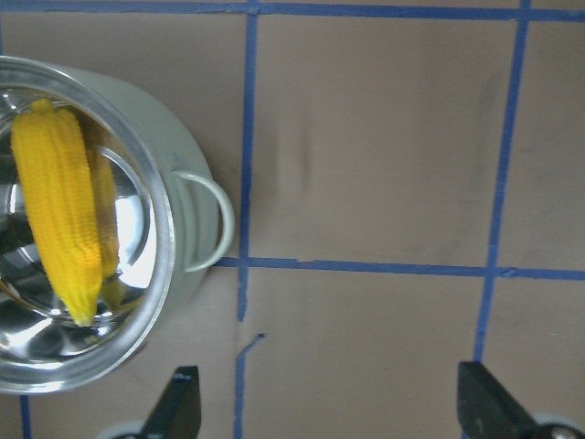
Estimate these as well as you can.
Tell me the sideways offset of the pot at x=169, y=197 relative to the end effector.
94 millimeters to the left, roughly.
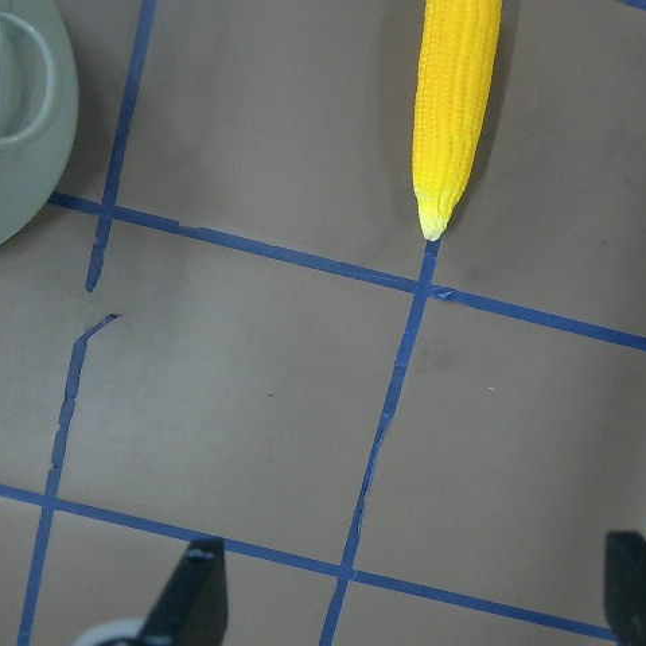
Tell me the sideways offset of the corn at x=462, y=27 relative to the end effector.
49 millimeters to the right, roughly.
